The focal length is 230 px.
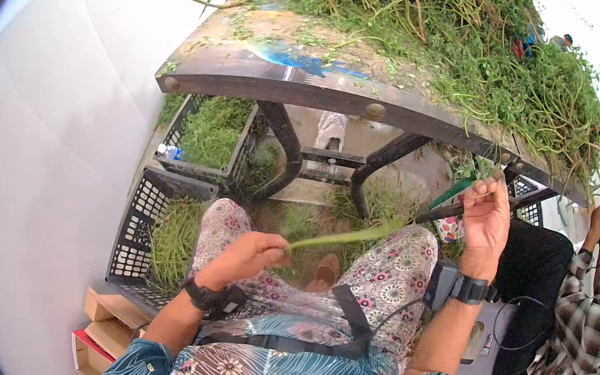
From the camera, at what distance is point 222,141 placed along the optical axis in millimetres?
789

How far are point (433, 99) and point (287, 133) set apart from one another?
335 millimetres

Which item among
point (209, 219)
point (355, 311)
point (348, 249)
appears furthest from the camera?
point (348, 249)

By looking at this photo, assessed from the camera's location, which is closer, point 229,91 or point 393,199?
point 229,91

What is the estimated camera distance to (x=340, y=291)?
39.0 cm

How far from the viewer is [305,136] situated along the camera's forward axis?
1.24 m

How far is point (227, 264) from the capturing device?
28.6 centimetres

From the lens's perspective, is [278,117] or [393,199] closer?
[278,117]

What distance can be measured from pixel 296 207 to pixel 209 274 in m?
0.73

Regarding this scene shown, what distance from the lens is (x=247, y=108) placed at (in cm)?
94.0

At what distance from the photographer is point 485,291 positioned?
0.21m

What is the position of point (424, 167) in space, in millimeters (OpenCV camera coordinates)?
(707, -115, 1174)

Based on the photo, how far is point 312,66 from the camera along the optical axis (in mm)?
318

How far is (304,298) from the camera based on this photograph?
37.6 cm

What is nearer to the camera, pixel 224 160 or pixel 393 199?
pixel 224 160

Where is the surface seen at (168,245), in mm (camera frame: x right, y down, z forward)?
(-521, 230, 790)

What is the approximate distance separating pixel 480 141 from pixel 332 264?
2.401 ft

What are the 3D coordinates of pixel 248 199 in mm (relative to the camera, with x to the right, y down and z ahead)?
(-224, 52, 984)

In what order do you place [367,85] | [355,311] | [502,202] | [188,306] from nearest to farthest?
[502,202] < [188,306] < [367,85] < [355,311]

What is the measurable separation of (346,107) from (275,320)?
1.087 feet

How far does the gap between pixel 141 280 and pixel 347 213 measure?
95.8 cm

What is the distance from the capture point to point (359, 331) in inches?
12.47

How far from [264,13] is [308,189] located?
2.390ft
